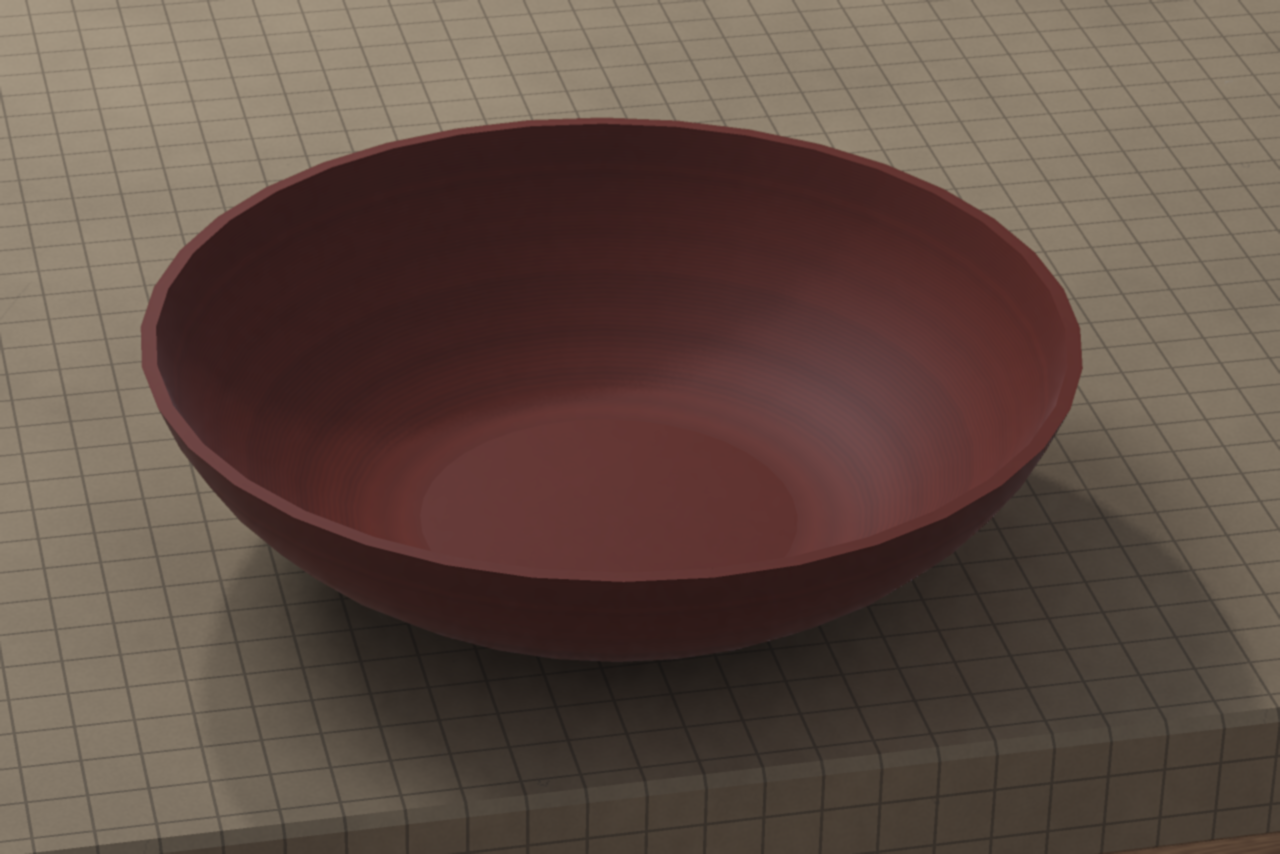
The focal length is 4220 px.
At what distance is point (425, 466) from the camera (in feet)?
2.847

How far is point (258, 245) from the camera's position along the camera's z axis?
87.3 cm

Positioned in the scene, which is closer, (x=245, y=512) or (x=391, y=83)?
(x=245, y=512)

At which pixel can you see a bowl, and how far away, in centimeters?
[610,380], 89.7 centimeters

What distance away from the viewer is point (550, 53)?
104.7 cm

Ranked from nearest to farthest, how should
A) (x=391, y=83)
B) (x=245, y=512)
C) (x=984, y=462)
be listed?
(x=245, y=512), (x=984, y=462), (x=391, y=83)

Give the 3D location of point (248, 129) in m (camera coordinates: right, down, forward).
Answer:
(-0.094, -0.071, 1.008)

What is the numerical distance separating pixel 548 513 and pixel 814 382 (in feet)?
0.229

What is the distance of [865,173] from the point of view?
2.931 ft

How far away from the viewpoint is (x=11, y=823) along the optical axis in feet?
2.514

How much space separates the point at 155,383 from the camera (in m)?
0.809

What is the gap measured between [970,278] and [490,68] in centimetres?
20.5

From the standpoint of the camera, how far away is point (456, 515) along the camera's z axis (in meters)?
0.852

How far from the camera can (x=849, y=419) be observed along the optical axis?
877 millimetres

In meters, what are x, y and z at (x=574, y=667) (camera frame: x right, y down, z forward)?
(-0.013, 0.046, 0.813)

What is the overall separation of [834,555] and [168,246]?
0.251 m

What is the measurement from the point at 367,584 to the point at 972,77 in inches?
12.53

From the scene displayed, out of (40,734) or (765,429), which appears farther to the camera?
(765,429)
